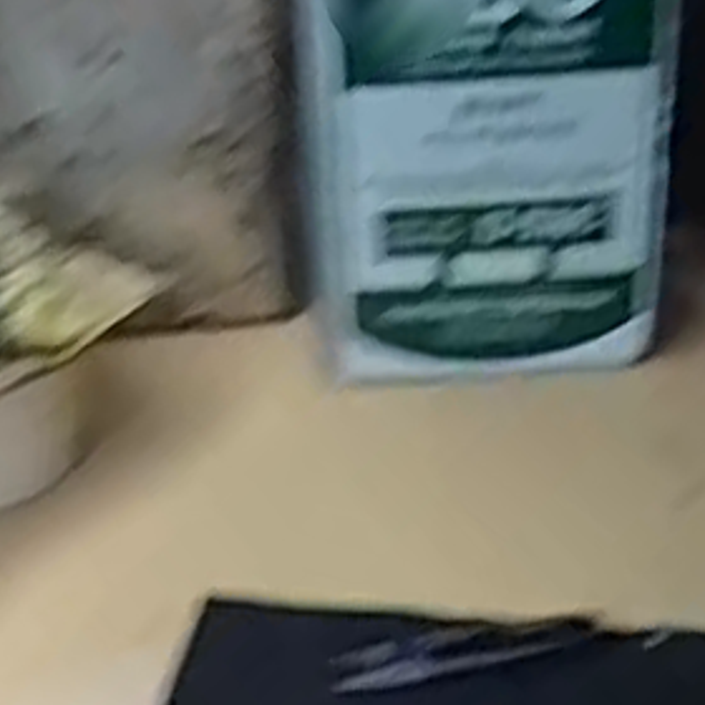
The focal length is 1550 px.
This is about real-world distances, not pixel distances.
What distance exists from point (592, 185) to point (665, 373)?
101 millimetres

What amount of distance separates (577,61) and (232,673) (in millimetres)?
281

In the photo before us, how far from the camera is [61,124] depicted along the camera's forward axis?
0.693m

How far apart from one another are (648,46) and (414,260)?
13.2 cm

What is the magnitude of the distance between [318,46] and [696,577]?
0.858ft

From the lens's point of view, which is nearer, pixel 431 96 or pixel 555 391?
pixel 431 96

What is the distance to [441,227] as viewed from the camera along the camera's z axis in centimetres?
67.6

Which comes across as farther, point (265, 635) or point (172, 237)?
point (172, 237)

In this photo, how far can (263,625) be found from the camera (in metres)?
0.580

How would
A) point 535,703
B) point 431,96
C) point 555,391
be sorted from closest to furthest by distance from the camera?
point 535,703, point 431,96, point 555,391

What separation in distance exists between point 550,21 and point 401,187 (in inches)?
3.62

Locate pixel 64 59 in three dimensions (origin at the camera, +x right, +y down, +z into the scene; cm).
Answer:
(-12.4, -12.6, 68.2)

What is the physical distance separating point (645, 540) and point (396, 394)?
0.142 metres

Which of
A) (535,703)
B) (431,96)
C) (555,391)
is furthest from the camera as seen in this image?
(555,391)

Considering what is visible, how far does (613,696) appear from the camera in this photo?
0.536 metres

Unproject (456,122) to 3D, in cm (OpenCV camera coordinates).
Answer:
(4.3, -9.5, 64.8)

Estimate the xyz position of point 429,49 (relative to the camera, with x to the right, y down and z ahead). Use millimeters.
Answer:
(31, -121, 631)

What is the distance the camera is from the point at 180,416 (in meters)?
0.722

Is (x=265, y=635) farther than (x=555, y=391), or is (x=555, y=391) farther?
(x=555, y=391)

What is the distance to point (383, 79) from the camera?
638mm

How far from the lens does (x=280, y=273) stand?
753 millimetres

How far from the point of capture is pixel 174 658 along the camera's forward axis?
56.9cm

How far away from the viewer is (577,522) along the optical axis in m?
0.655
